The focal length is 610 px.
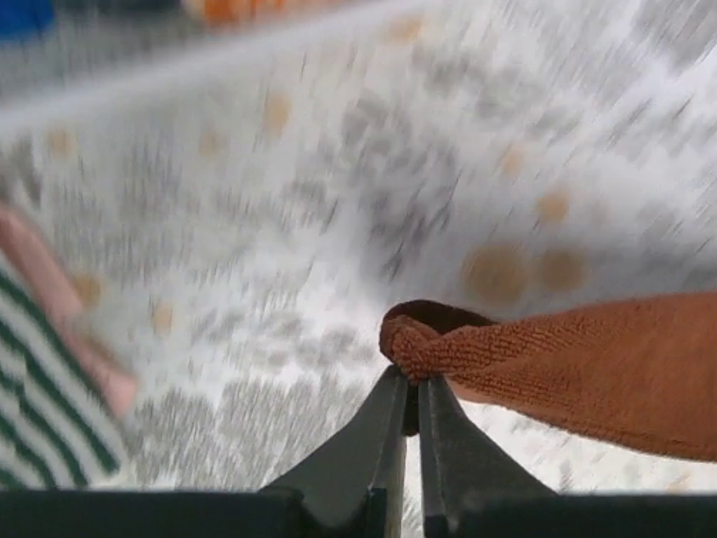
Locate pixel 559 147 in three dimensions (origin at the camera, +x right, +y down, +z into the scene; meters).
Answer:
(0.122, -0.073, 0.361)

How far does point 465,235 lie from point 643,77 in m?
0.15

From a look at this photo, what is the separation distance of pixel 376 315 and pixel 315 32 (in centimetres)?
16.6

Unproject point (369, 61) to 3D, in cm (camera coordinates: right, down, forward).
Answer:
(0.7, -11.8, 35.5)

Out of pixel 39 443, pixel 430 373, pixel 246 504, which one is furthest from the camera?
pixel 39 443

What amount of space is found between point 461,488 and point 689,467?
14.63 inches

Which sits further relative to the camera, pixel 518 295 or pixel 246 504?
pixel 518 295

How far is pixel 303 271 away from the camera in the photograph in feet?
1.17

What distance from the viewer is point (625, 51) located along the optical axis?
0.36m

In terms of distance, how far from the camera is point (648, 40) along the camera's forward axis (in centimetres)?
36.1

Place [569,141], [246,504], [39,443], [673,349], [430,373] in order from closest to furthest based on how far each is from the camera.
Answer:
[246,504] < [430,373] < [673,349] < [39,443] < [569,141]

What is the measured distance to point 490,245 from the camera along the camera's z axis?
0.36 m

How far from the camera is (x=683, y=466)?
0.37 m

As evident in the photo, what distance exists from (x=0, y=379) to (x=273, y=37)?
0.21 metres

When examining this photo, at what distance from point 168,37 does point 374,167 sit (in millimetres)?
126

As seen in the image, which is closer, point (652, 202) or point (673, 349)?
point (673, 349)

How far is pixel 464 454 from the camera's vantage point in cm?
8.7

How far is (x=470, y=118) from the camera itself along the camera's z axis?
358 mm

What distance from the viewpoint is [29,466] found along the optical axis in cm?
33.8

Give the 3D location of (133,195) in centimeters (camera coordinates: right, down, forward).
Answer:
(-12.2, -4.0, 35.2)

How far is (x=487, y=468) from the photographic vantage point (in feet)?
0.27

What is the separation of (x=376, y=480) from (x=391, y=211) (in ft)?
0.94
